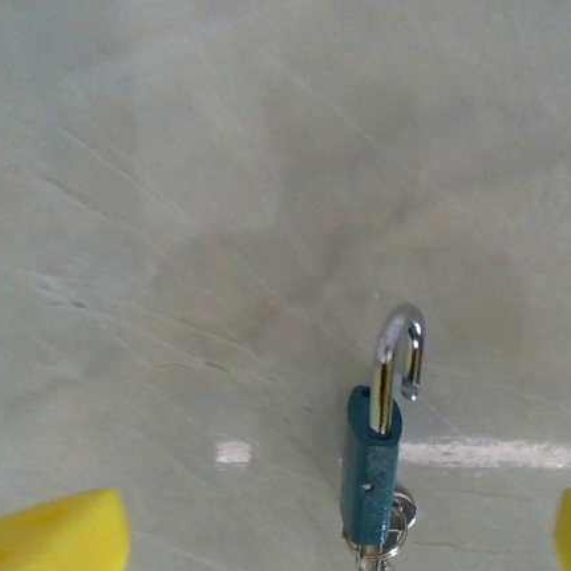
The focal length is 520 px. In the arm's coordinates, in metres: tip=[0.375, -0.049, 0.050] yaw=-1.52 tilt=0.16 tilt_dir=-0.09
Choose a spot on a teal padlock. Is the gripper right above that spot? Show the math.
Teal padlock: at (371, 470)
Going straight down, the gripper lands at: (338, 470)
Offset right in the picture ≈ 0.006 m
Offset up in the picture ≈ 0.004 m
Picture right, in the arm's axes = (cos(yaw), sin(yaw)) = (cos(-1.52), sin(-1.52)) = (0.051, -0.999)
Picture up, in the arm's axes = (-sin(yaw), cos(yaw)) = (0.999, 0.051)
Move = offset right × picture right + offset up × picture up = 0.006 × (0.051, -0.999) + 0.004 × (0.999, 0.051) = (0.004, -0.006) m
Target = tip + move = (0.375, -0.049) + (0.004, -0.006) = (0.379, -0.055) m
Distance to move = √(0.004² + (-0.006)²) = 0.007 m
Lined up (within 0.02 m)? 0.007 < 0.02, so yes
